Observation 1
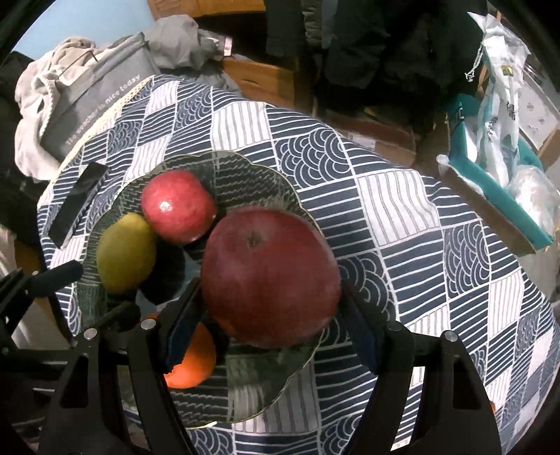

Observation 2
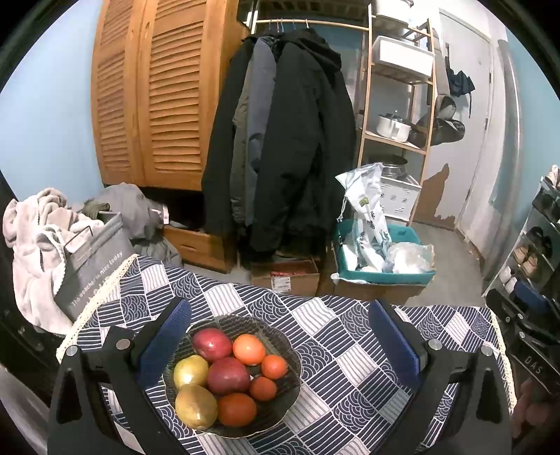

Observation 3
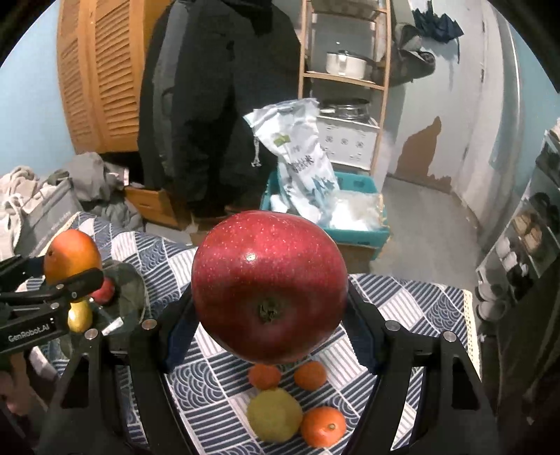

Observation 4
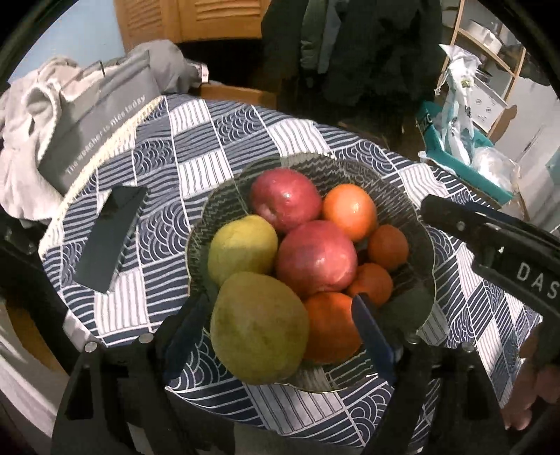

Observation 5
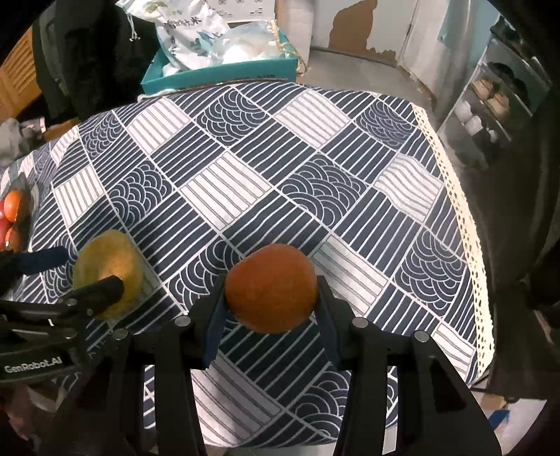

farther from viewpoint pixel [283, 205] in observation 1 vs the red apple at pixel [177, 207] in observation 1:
pixel [283, 205] in observation 1
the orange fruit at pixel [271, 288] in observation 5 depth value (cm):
9.3
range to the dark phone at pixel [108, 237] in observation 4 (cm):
21.5
